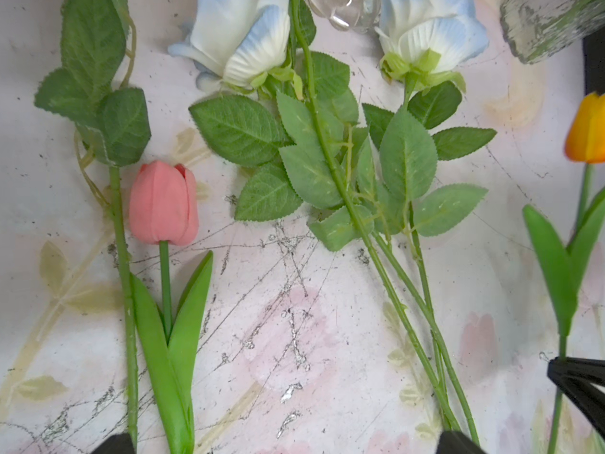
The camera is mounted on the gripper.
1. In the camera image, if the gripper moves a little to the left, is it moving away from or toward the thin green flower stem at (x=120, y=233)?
Toward
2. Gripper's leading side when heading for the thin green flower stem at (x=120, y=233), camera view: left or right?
Left
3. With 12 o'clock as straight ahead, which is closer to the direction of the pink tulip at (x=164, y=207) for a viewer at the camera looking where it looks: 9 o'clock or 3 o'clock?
9 o'clock
